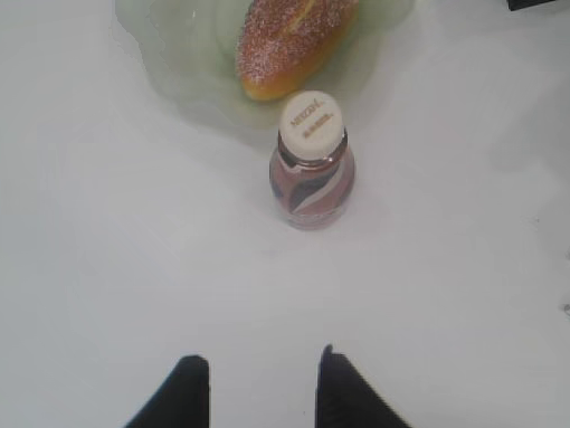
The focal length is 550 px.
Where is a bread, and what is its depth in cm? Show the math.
Location: (290, 36)
Edges: (237, 50), (334, 50)
Apparent size = 334 - 237 = 97 px
Actual size ≈ 7.2 cm
Distance = focal length × actual size / apparent size = 550 × 7.2 / 97 = 40.8 cm
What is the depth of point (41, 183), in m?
0.46
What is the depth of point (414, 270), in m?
0.41
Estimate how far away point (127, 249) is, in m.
0.44
